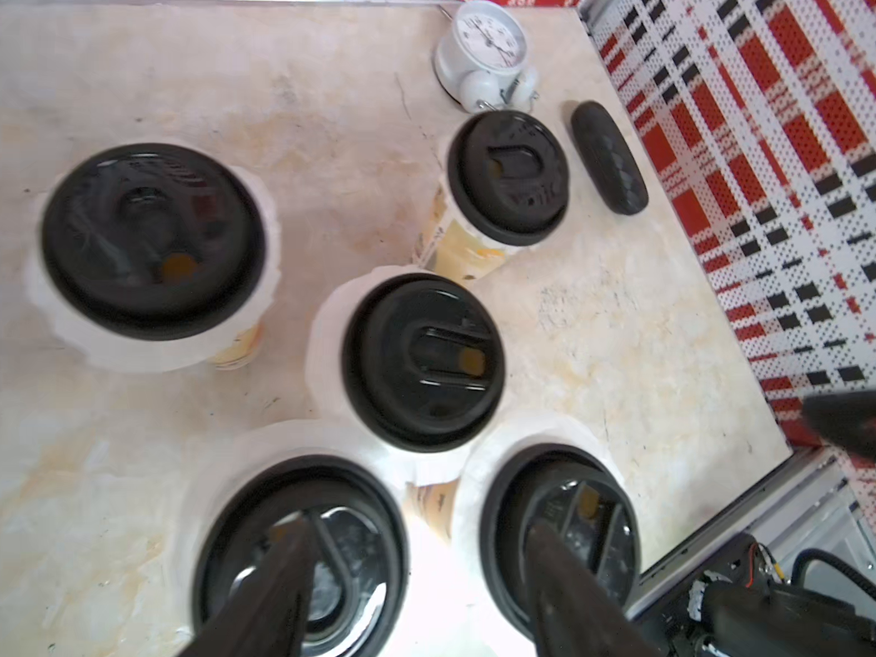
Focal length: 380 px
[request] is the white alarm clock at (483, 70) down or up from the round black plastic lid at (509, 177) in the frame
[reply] up
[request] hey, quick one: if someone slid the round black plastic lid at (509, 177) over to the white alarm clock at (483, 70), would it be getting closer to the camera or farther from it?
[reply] farther
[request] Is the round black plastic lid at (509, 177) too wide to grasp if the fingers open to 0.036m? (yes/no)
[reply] yes
